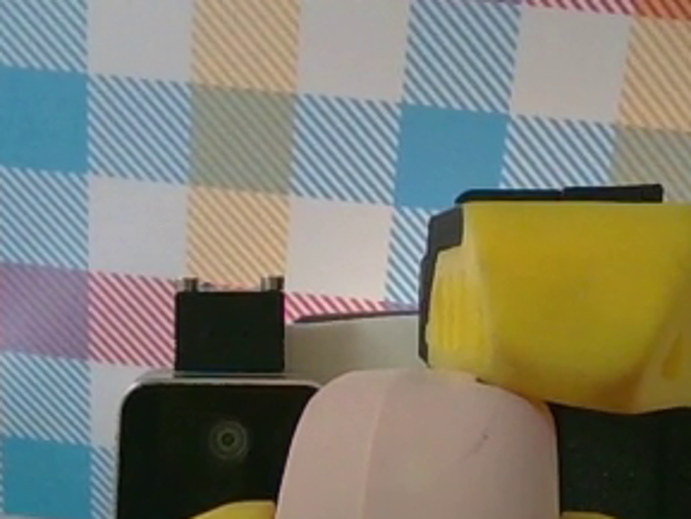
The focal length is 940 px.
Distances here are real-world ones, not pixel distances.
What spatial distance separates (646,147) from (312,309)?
0.31 metres

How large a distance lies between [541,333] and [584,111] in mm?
678

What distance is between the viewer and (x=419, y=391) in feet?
0.30

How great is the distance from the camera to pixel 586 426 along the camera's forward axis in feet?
0.56

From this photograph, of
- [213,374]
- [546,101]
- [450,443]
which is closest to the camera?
[450,443]

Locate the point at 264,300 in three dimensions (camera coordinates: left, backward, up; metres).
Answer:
(0.016, -0.195, -0.008)

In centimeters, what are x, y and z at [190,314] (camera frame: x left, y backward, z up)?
(3.1, -19.5, -1.1)

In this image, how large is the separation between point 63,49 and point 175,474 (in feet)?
2.18

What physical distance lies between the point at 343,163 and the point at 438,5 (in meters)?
0.15

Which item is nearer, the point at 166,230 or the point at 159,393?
the point at 159,393

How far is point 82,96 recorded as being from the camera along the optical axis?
790 mm

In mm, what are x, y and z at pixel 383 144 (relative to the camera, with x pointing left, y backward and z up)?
(-32, -771, 95)

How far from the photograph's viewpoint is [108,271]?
2.752ft

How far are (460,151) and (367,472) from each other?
0.70 meters

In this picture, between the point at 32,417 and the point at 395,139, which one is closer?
the point at 395,139

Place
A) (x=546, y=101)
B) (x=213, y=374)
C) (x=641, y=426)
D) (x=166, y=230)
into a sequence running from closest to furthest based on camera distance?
(x=641, y=426)
(x=213, y=374)
(x=546, y=101)
(x=166, y=230)

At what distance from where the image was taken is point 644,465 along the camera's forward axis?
0.547ft

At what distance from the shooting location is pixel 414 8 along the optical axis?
0.73m

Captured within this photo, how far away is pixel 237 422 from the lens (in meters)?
0.18

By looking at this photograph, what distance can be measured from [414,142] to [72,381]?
0.39 m

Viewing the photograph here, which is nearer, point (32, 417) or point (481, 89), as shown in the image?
point (481, 89)

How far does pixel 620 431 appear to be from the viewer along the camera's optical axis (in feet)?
0.55

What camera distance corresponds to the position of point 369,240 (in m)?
0.80
